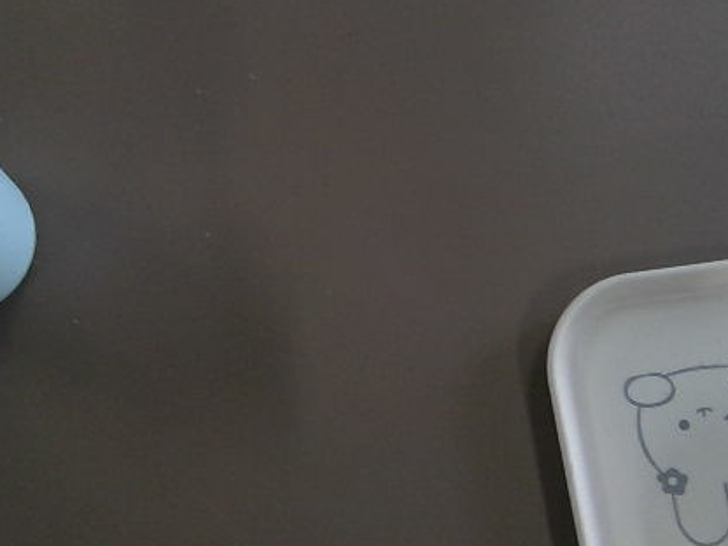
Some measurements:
[INFO] point (669, 452) depth (from camera): 11.4 inches
[INFO] 3D distance between point (398, 48) and point (653, 167): 4.3 inches
[INFO] measured depth of point (422, 324): 11.8 inches
[INFO] point (683, 130) z distance from camera: 12.3 inches
[INFO] lens-to-point (653, 167) distance: 12.2 inches
[INFO] sensor-to-point (324, 413) distance: 11.6 inches
